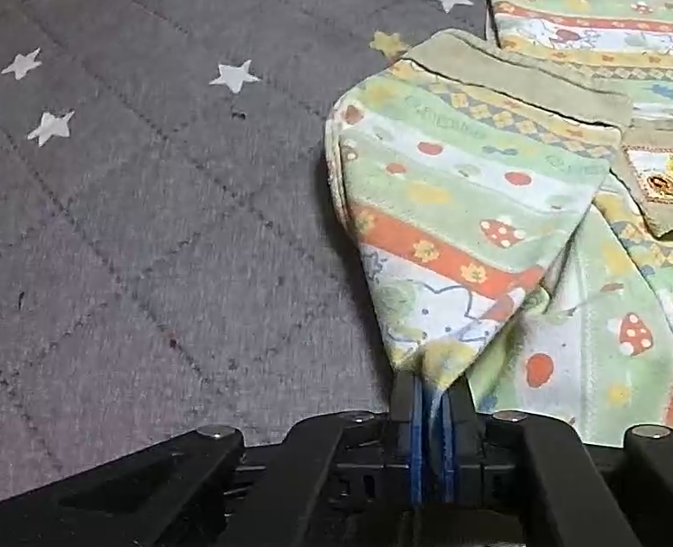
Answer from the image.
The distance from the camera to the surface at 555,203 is 20.5 cm.
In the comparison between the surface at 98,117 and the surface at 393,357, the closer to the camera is the surface at 393,357.
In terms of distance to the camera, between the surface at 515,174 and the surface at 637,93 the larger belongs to the surface at 637,93.
